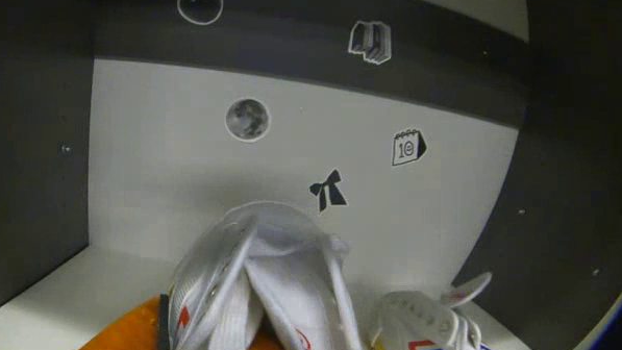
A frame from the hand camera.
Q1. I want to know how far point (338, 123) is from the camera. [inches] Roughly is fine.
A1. 12

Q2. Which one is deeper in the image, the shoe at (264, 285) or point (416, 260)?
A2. point (416, 260)

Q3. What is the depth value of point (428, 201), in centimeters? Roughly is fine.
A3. 36

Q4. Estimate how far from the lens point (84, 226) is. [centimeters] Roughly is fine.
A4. 30

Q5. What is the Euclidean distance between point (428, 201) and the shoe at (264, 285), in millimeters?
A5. 283

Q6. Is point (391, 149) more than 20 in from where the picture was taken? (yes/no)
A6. no

